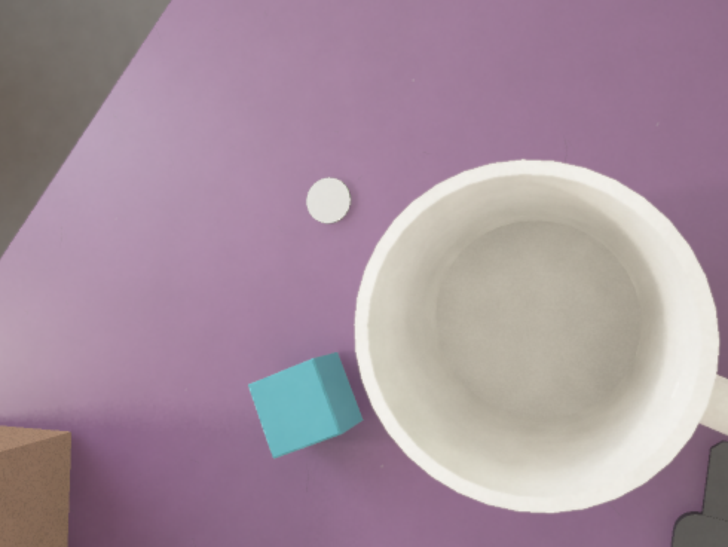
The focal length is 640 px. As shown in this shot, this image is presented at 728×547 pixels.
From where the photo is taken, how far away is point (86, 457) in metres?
0.279

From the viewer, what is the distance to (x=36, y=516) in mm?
262

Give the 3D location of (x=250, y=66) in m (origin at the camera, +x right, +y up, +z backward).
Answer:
(-0.048, 0.087, -0.263)

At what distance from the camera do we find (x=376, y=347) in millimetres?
154

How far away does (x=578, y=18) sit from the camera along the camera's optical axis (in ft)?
0.746

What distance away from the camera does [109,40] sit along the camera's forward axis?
125.9cm

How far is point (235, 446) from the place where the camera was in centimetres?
25.9

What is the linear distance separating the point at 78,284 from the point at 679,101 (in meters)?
0.252

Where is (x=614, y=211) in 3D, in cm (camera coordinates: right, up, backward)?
(5.7, 1.4, -14.9)

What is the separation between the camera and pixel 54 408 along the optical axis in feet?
0.935

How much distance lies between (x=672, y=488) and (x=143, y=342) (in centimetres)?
20.7

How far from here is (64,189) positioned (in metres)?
0.288
